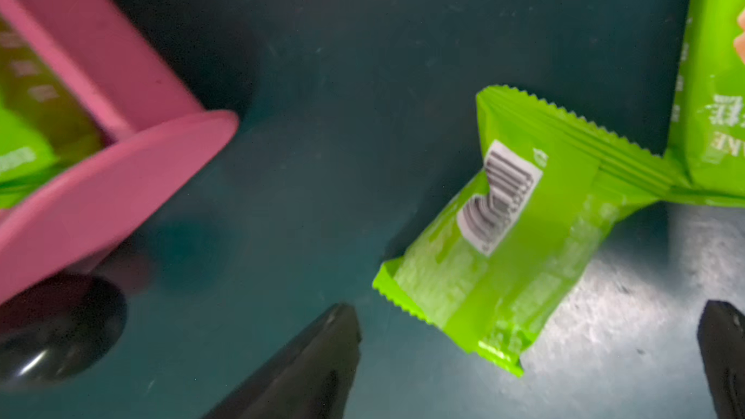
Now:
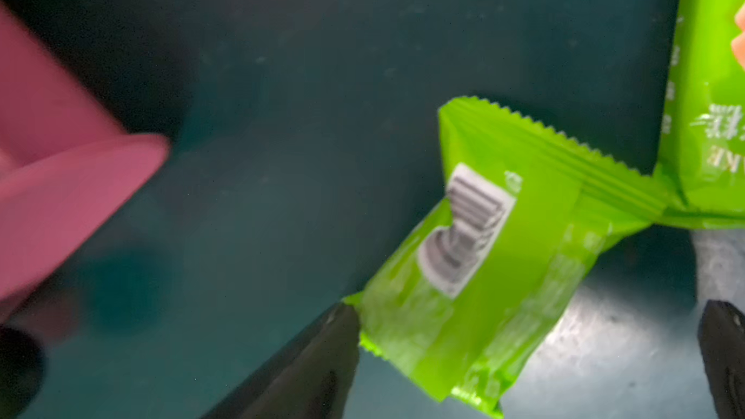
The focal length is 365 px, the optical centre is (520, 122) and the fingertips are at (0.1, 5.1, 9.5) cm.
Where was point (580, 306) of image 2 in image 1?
[594, 277]
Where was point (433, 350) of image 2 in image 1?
[467, 303]
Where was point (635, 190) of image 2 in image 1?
[646, 168]
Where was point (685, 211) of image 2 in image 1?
[691, 188]
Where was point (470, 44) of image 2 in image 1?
[502, 39]
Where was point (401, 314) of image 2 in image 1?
[440, 271]
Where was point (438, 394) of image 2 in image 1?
[467, 346]
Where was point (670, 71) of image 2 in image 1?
[679, 66]
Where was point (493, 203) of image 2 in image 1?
[524, 174]
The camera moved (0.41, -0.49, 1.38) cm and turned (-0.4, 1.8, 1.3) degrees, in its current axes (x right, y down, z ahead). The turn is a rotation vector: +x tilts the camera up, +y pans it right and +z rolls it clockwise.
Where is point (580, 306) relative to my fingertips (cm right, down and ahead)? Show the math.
Match in image 1: (594, 277)
Lens distortion: small
Corrected for the turn = (594, 277) rotated by (0.4, -1.8, -1.3) degrees = (585, 272)
Disparity in y = 272 - 306 = -34 px
Pixels from centre = 272 - 122 = 150 px
Depth = (focal length · move down - pixels from centre · move ahead) / disparity = (365 · (-0.49) - 150 · 1.38) / (-34) = (-178.85 - 207) / (-34) = -385.85 / (-34) = 11.3 cm
Right of the camera ≈ 1.9 cm
Down from the camera ≈ 5.4 cm
From the fingertips = (right, down, depth) - fingertips = (1.9, 5.4, 11.3) - (0.1, 5.1, 9.5) = (1.8, 0.3, 1.8) cm
Is that point where the fingertips would close? no
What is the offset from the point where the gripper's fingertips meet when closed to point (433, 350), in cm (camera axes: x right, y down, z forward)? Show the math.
Match in image 1: (467, 303)
Lens distortion: small
Corrected for the turn = (467, 303) rotated by (0.4, -1.8, -1.3) degrees = (460, 302)
Disparity in y = 302 - 350 = -48 px
Pixels from centre = 302 - 122 = 180 px
Depth = (focal length · move down - pixels from centre · move ahead) / disparity = (365 · (-0.49) - 180 · 1.38) / (-48) = (-178.85 - 248.4) / (-48) = -427.25 / (-48) = 8.9 cm
Right of the camera ≈ -2.1 cm
Down from the camera ≈ 5.2 cm
From the fingertips = (right, down, depth) - fingertips = (-2.1, 5.2, 8.9) - (0.1, 5.1, 9.5) = (-2.2, 0.1, -0.6) cm
Is that point where the fingertips would close? maybe
